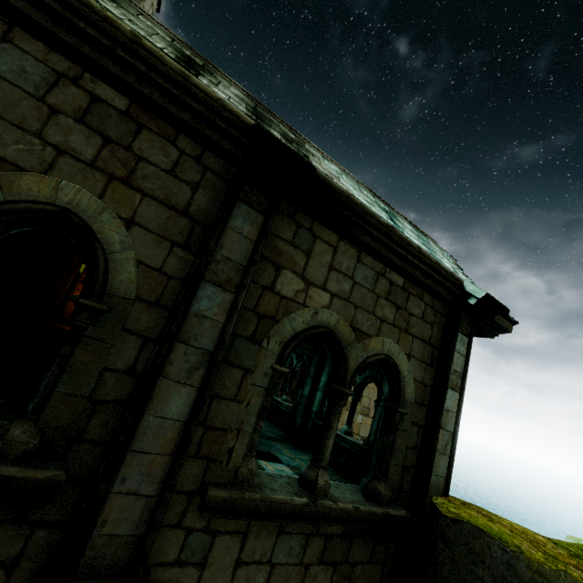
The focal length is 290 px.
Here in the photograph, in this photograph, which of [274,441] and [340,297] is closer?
[340,297]

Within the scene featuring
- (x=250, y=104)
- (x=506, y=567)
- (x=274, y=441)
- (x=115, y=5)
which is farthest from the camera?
(x=274, y=441)

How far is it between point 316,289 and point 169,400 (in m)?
1.94

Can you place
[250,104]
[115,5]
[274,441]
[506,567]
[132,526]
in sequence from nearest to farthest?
[132,526]
[506,567]
[115,5]
[250,104]
[274,441]

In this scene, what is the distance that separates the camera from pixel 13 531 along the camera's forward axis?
2062 millimetres

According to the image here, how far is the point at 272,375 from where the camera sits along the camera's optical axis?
10.4ft

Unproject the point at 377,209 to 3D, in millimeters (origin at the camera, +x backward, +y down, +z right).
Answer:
(-5332, -1508, 1575)

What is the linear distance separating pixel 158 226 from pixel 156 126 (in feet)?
3.11

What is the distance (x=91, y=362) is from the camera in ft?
7.72

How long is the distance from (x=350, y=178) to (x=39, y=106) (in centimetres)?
443

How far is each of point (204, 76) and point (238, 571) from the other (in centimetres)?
569

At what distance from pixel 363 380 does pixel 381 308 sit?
543 cm

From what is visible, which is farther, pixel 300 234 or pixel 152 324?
pixel 300 234

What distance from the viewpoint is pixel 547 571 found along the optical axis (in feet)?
9.64

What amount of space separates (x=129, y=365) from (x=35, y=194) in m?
1.52

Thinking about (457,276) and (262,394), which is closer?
(262,394)

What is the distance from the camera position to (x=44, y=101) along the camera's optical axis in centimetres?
232

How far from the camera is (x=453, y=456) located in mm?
4262

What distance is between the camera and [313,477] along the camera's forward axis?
3.35 m

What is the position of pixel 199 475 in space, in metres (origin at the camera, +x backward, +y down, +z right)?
(-2.71, 1.72, -0.85)

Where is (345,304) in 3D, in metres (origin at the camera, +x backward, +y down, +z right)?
(-3.72, 0.17, 0.69)

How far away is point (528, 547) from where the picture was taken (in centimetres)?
317

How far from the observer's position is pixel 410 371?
13.8ft
